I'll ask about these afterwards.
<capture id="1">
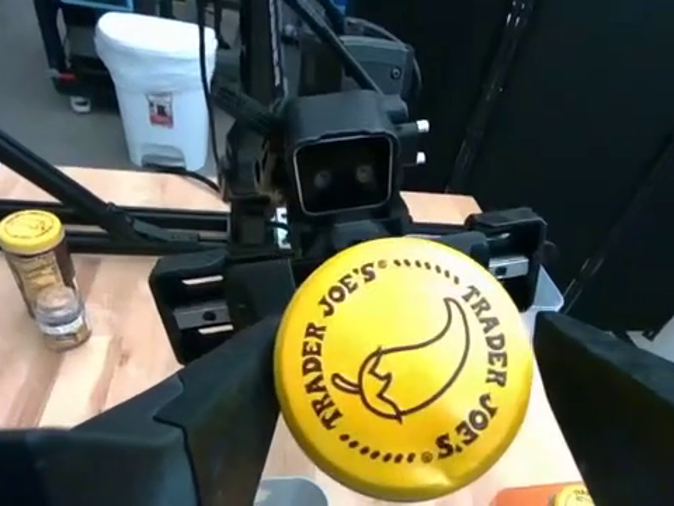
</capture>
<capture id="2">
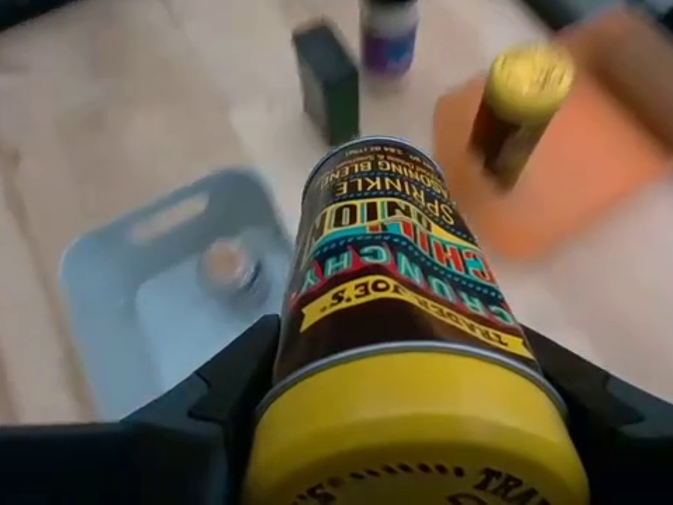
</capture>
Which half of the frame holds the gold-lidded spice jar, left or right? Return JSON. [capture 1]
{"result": "left"}
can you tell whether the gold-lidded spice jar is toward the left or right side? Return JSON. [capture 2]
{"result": "right"}
